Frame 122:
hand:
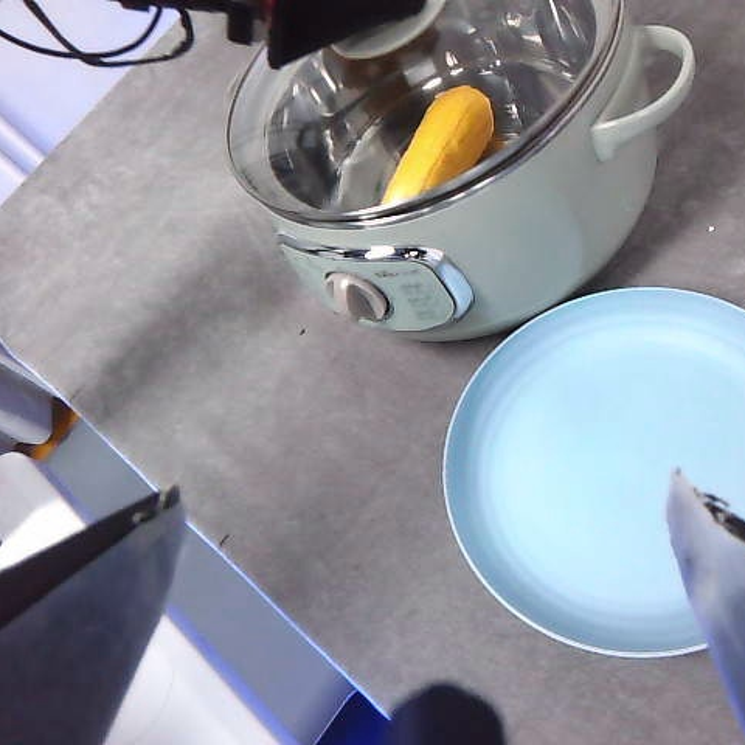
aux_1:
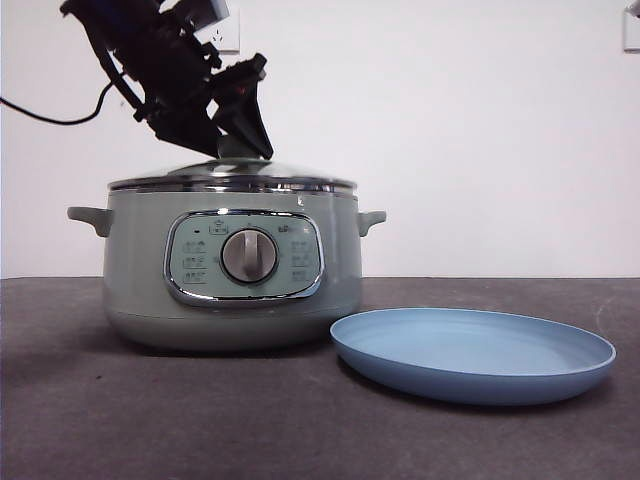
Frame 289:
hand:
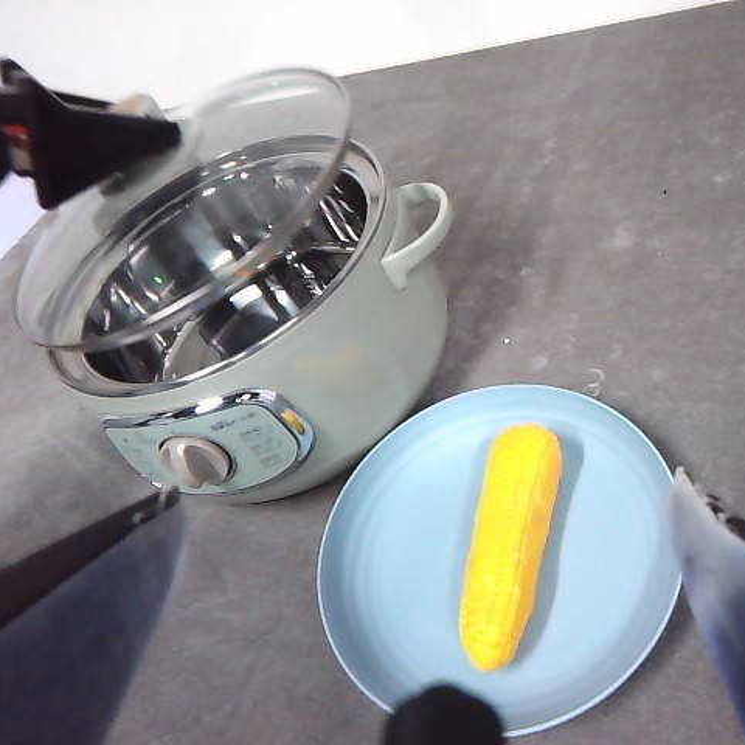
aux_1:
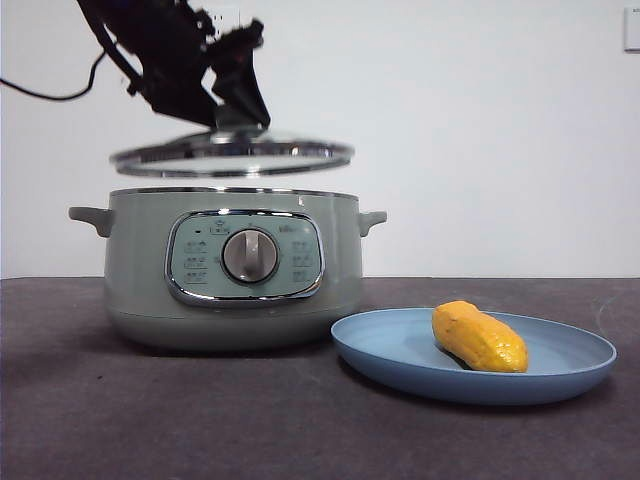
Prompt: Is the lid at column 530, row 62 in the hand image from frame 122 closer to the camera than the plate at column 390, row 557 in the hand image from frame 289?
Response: no

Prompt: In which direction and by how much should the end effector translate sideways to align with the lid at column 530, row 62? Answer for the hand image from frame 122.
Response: 6.6 cm right

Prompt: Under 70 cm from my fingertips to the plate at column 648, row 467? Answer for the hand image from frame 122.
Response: yes

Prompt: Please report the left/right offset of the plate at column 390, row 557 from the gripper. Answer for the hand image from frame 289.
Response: 2.4 cm left

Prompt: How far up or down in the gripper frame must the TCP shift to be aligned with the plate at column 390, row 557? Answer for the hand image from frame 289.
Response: 17.7 cm down

